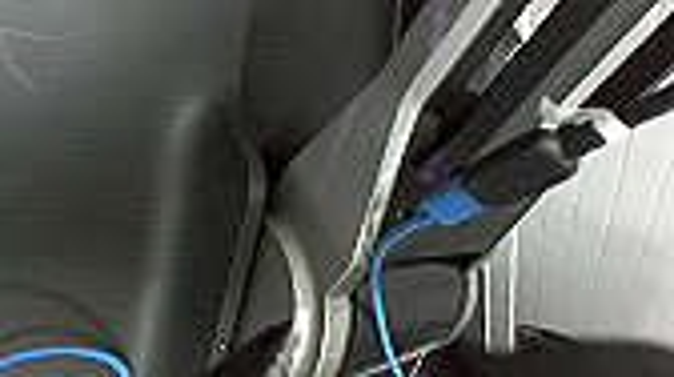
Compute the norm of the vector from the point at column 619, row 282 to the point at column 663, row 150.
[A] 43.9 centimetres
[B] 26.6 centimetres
[A]
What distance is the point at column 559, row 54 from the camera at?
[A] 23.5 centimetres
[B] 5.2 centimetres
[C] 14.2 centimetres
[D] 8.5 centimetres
[C]
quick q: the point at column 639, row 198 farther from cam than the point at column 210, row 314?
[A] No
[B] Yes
[B]
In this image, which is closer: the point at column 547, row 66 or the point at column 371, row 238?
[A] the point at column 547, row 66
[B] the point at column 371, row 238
[A]
